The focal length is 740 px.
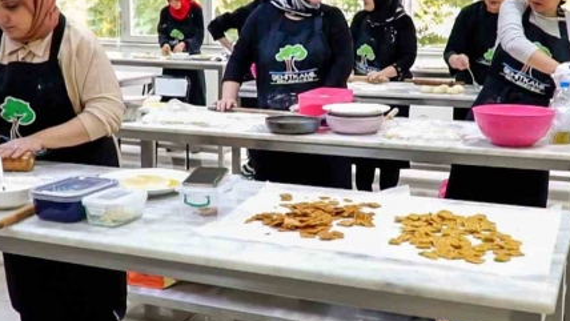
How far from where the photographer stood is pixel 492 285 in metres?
1.19

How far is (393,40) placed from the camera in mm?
4744

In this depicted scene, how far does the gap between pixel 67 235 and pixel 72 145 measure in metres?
0.60

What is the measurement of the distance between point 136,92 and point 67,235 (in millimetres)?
6226

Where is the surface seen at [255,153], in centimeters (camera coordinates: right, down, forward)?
(-12, -3, 297)

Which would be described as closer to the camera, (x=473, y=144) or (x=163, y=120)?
(x=473, y=144)

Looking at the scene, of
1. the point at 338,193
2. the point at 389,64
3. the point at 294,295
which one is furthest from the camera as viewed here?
the point at 389,64

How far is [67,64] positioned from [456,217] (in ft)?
3.47

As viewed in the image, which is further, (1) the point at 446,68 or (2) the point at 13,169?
(1) the point at 446,68

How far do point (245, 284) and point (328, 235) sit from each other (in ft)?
0.65

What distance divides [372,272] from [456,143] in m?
1.30

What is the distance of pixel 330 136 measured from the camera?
254cm

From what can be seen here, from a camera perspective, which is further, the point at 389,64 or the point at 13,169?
the point at 389,64

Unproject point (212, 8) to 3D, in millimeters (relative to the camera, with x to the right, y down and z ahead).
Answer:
(-785, -1643, 7884)

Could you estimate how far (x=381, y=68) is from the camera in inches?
189

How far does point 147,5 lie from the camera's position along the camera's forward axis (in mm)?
8155

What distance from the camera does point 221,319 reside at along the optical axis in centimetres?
304

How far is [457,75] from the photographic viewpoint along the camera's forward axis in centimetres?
459

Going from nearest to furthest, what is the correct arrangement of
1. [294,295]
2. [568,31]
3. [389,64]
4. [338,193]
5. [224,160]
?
[294,295] → [338,193] → [568,31] → [389,64] → [224,160]

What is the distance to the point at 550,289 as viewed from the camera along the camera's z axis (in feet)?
3.85

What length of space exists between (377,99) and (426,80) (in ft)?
1.72

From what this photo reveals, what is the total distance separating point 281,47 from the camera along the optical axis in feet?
9.63

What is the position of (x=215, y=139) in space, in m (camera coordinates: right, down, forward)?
(-0.26, -0.08, 2.71)
